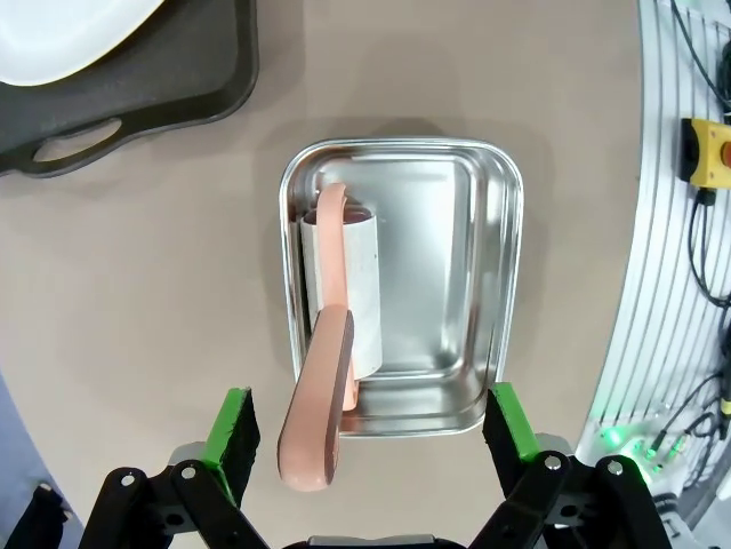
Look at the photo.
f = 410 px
distance camera to the surface at column 74, row 307: 288 mm
the surface at column 684, row 420-the surface at column 434, row 225 closer to camera: the surface at column 434, row 225
the surface at column 691, row 199 camera distance: 408 mm
proximity winner the surface at column 339, row 514 vs the surface at column 218, row 57: the surface at column 218, row 57
the surface at column 56, row 49 camera depth: 196 mm
the surface at column 434, row 225 → the surface at column 691, row 199 length: 406 mm
